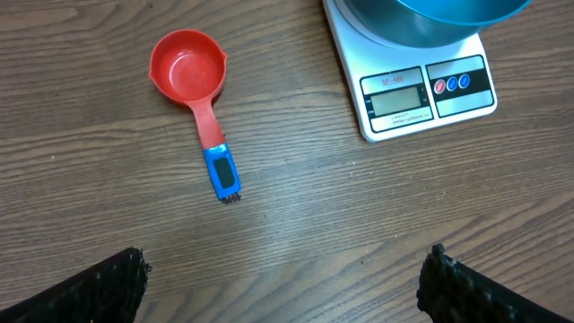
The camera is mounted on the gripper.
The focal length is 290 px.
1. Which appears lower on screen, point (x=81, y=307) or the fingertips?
Point (x=81, y=307) is lower in the image.
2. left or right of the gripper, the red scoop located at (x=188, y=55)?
With respect to the fingers, the red scoop located at (x=188, y=55) is located on the left.
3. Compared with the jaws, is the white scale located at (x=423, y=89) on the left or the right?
To bring the tool in line with the white scale located at (x=423, y=89), nudge it right.
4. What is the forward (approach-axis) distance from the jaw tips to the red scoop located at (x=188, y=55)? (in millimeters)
Only counting the approach direction, the red scoop located at (x=188, y=55) is forward of the fingertip plane by 218 millimeters.
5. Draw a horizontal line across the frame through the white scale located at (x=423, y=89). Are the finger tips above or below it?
The finger tips appear below the white scale located at (x=423, y=89) in the frame.
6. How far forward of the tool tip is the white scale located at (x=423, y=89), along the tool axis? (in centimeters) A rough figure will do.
To be level with the white scale located at (x=423, y=89), the gripper must still advance 22 centimeters.
